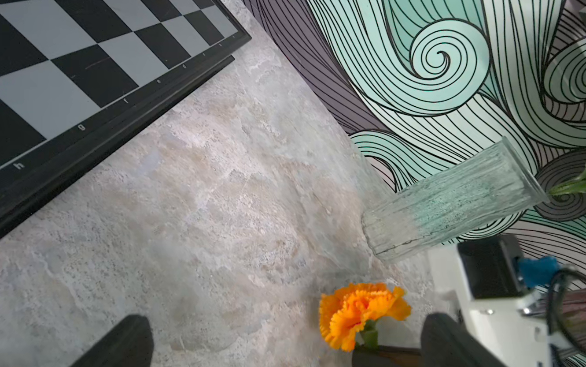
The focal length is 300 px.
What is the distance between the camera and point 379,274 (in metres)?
0.407

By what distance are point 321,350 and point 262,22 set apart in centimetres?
49.0

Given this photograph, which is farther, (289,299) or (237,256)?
(289,299)

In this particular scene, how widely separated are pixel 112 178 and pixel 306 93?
0.365 m

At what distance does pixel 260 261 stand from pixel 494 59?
0.474 m

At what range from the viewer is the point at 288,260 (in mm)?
293

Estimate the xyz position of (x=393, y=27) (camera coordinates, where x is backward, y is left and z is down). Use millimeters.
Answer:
(-481, -168, -244)

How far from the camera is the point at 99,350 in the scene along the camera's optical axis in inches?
2.98

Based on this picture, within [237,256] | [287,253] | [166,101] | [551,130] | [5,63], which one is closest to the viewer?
[5,63]

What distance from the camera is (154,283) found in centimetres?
19.3

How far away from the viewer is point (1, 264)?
0.472 ft

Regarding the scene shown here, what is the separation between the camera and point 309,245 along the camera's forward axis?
325 mm

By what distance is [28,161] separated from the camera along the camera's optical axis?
0.139 m

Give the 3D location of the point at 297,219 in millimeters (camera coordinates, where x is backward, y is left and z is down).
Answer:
(-330, -4, 36)

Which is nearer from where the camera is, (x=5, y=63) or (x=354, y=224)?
(x=5, y=63)

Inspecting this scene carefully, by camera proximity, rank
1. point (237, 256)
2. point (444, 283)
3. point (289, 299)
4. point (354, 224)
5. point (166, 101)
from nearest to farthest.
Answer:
1. point (444, 283)
2. point (166, 101)
3. point (237, 256)
4. point (289, 299)
5. point (354, 224)

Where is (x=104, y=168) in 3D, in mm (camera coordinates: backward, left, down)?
(-199, 129, -10)

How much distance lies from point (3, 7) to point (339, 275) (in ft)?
1.118

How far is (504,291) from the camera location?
178mm

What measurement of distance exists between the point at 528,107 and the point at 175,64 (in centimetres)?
54.9

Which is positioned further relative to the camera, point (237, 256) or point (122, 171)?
point (237, 256)

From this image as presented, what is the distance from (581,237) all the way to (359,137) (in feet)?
1.480

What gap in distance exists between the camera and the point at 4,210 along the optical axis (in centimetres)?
12.8
